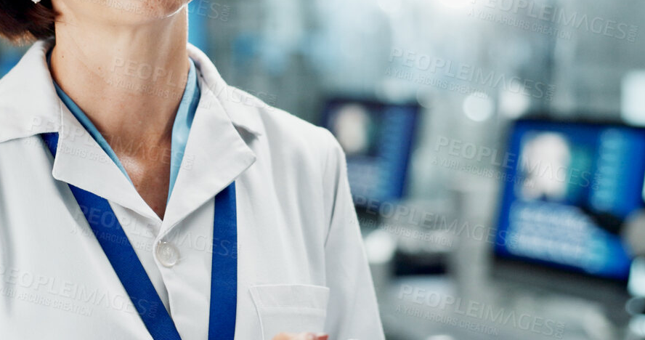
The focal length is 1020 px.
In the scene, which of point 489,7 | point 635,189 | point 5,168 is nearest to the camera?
point 5,168

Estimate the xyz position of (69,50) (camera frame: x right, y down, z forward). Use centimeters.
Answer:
(-31, -15, 123)

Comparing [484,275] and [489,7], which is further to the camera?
[489,7]

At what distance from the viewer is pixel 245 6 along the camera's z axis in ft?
21.9

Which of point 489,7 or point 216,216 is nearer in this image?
point 216,216

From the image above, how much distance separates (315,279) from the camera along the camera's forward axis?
130 cm

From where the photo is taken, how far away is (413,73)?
5.92 metres

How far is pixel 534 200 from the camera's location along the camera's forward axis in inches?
130

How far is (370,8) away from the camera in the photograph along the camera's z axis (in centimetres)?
639

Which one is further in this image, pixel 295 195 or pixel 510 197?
pixel 510 197

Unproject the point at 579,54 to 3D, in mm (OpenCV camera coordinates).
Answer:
(1131, -518, 4693)

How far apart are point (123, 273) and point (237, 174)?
0.18 meters

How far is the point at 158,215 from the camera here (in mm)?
1223

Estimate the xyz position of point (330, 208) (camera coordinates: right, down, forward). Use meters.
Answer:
(0.01, 0.05, 1.37)

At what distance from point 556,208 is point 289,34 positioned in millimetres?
3692

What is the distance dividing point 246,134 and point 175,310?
0.84 feet

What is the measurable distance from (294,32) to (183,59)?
546cm

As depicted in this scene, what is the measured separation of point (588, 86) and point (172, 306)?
3.72m

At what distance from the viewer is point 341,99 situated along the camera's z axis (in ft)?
14.4

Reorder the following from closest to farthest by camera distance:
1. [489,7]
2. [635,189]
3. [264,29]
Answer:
[635,189] < [489,7] < [264,29]

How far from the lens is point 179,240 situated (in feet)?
3.93

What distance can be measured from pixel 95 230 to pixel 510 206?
7.84ft

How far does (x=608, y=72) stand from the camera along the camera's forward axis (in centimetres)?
445
